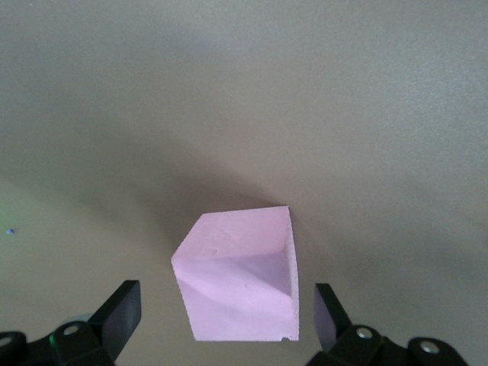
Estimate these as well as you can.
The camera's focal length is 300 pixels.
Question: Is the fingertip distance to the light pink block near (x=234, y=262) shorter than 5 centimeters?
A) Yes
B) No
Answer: A

